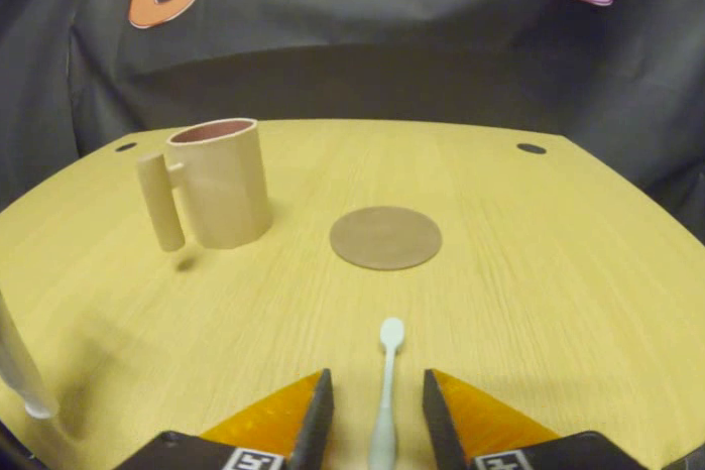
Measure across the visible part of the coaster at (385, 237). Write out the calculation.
Actual span ≈ 8.8 cm
Opposite edges: (329, 238), (442, 238)
Apparent span = 442 - 329 = 113 px
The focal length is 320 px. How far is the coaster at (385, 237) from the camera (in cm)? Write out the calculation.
Depth = focal length × actual span / apparent span = 320 × 8.8 / 113 = 24.9 cm
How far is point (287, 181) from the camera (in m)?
0.349
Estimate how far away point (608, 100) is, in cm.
49.0
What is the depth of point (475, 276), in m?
0.212
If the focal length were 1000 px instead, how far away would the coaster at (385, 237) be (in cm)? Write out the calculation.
Depth = focal length × actual span / apparent span = 1000 × 8.8 / 113 = 77.9 cm
